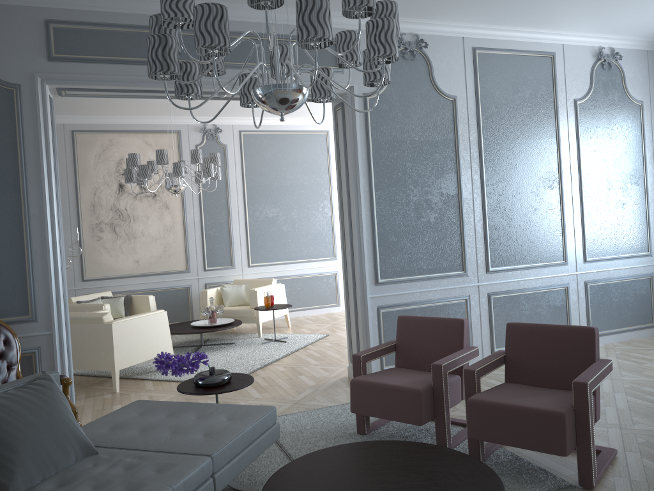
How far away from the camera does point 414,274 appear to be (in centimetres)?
438

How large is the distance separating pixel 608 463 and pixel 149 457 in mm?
2039

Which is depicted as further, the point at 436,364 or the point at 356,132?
the point at 356,132

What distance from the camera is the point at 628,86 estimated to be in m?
5.19

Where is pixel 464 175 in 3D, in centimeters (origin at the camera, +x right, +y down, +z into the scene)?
(111, -48, 455)

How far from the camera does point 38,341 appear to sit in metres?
3.45

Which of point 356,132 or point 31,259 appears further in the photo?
point 356,132

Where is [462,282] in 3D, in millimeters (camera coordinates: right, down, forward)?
(1081, 378, 4533)

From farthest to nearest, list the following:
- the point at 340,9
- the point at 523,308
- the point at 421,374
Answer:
the point at 523,308 → the point at 340,9 → the point at 421,374

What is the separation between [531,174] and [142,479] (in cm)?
394

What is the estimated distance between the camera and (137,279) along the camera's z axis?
7112mm

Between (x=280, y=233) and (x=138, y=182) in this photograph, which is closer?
(x=138, y=182)

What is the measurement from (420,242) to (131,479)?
293 centimetres

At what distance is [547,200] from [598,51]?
1.47 meters

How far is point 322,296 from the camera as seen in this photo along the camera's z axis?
7984mm

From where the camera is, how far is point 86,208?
691 cm

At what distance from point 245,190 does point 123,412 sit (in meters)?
5.08

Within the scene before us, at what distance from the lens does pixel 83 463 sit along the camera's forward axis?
212cm

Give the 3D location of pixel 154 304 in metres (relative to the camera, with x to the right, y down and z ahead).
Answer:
(-2.01, 0.80, 6.57)

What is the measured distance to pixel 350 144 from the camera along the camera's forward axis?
4219 mm

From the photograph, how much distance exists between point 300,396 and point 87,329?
6.24 feet

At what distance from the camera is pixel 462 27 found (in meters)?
4.53

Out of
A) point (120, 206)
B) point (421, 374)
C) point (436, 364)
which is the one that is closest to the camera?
point (436, 364)
